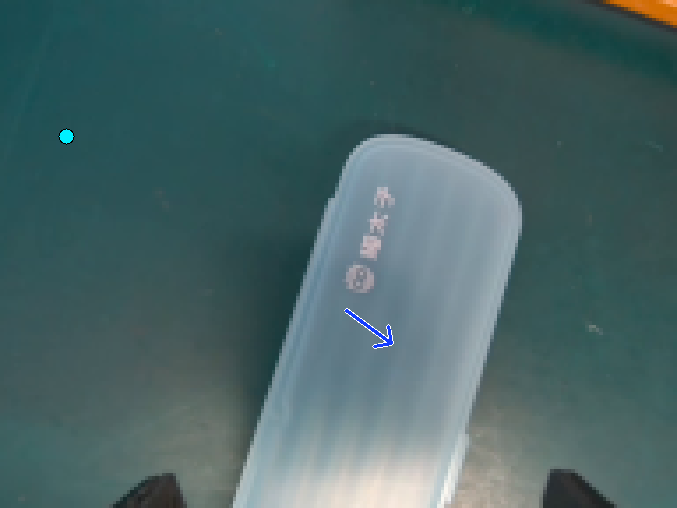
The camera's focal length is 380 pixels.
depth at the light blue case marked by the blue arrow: 153 millimeters
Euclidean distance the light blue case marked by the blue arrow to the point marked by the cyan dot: 148 millimeters
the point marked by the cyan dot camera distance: 155 millimeters
